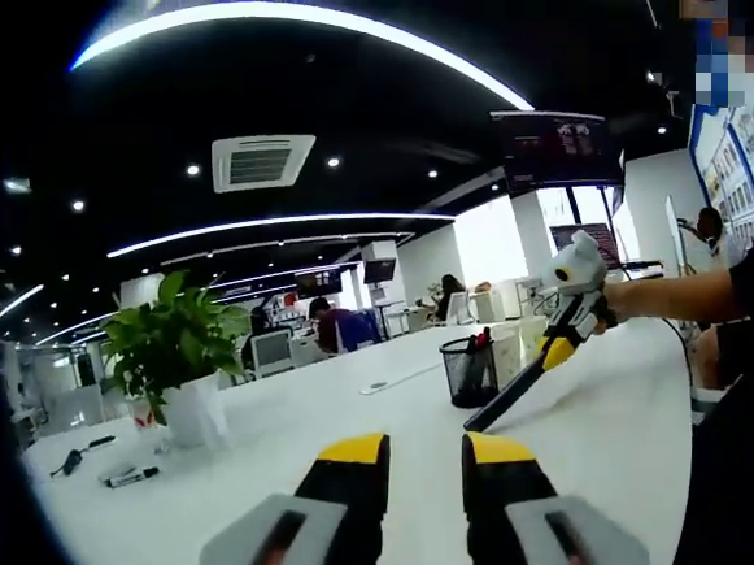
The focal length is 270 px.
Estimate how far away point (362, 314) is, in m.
2.59
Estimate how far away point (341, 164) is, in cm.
300.7
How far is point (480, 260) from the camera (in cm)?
535.3
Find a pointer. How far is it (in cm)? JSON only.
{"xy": [505, 396], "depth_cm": 32.1}
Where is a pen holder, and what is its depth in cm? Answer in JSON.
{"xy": [470, 370], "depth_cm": 39.7}
